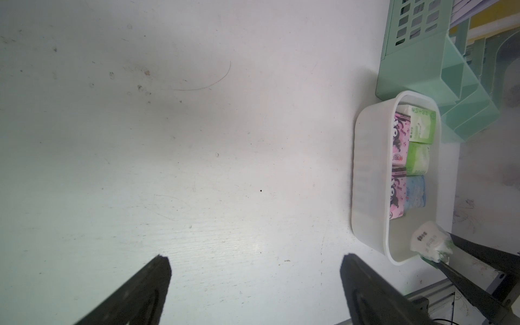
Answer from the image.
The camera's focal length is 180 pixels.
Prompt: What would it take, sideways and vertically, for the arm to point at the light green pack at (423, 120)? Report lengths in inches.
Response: 10.8 inches right; 0.3 inches up.

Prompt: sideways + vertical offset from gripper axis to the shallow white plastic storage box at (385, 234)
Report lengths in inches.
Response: 7.2 inches right; 4.6 inches down.

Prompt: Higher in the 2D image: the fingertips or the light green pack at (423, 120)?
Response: The light green pack at (423, 120).

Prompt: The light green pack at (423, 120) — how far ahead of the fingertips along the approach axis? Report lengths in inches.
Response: Roughly 9.1 inches.

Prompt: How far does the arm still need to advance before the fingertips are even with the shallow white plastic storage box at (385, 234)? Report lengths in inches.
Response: Roughly 4.9 inches.

